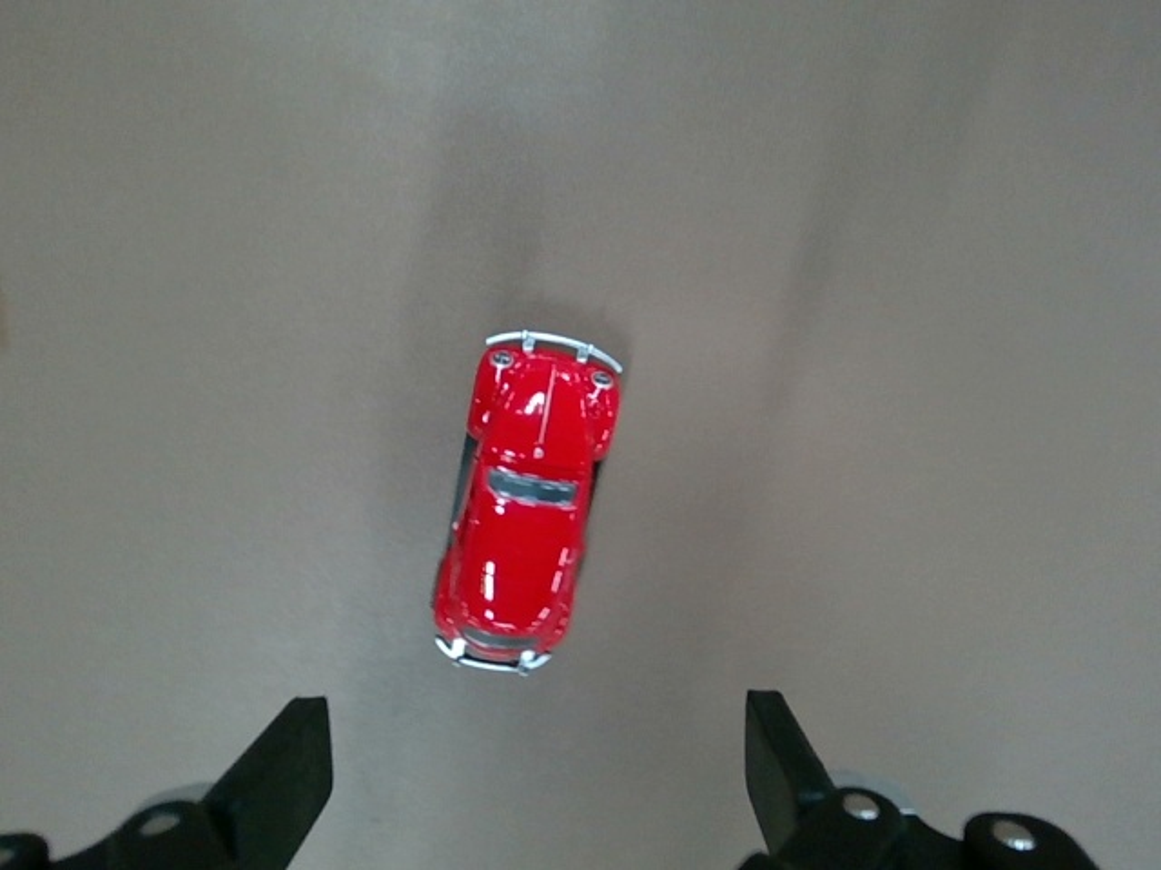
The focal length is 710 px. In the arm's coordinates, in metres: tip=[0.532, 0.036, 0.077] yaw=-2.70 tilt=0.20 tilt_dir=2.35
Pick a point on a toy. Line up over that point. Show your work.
Toy: at (526, 526)
Going straight down, the gripper lands at: (540, 593)
Error right in the picture ≈ -0.004 m
Error up in the picture ≈ 0.023 m
Picture right, in the arm's axes = (cos(yaw), sin(yaw)) = (cos(-2.70), sin(-2.70)) = (-0.904, -0.427)
Picture up, in the arm's axes = (-sin(yaw), cos(yaw)) = (0.427, -0.904)
Move = error right * picture right + error up * picture up = -0.004 * (-0.904, -0.427) + 0.023 * (0.427, -0.904) = (0.013, -0.019) m
Target = tip + move = (0.532, 0.036) + (0.013, -0.019) = (0.545, 0.017) m
Distance to move = sqrt(0.013^2 + (-0.019)^2) = 0.023 m
Lined up before the move (within 0.02 m)? 0.023 >= 0.02, so no
